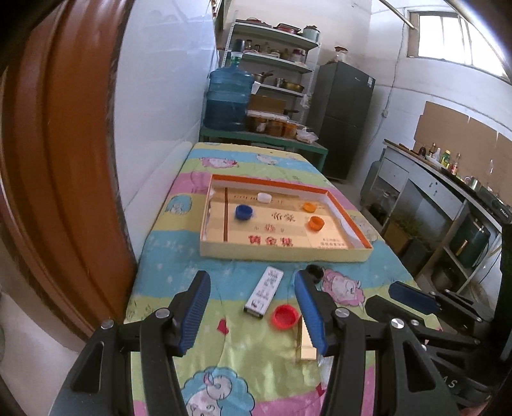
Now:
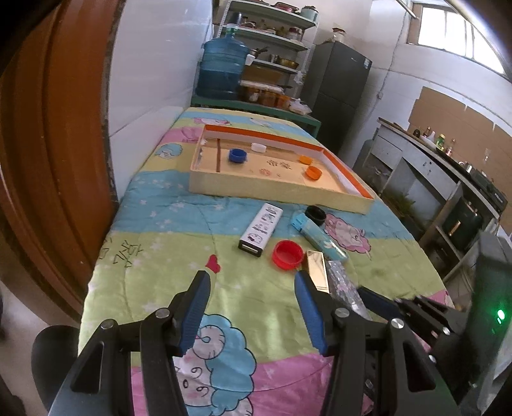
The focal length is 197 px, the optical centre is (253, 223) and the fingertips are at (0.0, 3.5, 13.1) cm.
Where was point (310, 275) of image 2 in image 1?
[302, 336]
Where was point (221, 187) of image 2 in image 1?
[229, 251]
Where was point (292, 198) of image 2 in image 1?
[293, 258]
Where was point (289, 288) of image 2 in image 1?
[283, 345]
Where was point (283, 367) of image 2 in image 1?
[275, 405]
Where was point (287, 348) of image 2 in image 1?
[280, 392]
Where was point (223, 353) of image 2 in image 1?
[230, 395]
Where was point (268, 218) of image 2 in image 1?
[270, 283]
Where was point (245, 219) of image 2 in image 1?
[250, 285]
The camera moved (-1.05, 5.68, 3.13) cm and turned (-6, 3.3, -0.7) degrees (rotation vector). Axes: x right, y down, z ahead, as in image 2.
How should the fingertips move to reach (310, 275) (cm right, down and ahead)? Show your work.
Same point in image 1: (302, 336)
Lens distortion: too large to triangulate
Estimated depth: about 16.7 cm
Right of the camera: about 5.2 cm
Down from the camera: about 4.7 cm
From the fingertips = (right, down, depth) - fingertips = (5.2, 4.7, 16.7) - (0.0, 3.5, 13.1) = (5.2, 1.2, 3.6) cm
Would the fingertips close on that exact spot? no
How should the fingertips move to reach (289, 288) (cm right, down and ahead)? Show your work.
Same point in image 1: (283, 345)
Lens distortion: too large to triangulate
Estimated depth: about 17.0 cm
Right of the camera: about 3.2 cm
Down from the camera: about 5.9 cm
From the fingertips = (right, down, depth) - fingertips = (3.2, 5.9, 17.0) - (0.0, 3.5, 13.1) = (3.2, 2.4, 3.9) cm
Would the fingertips close on that exact spot? no
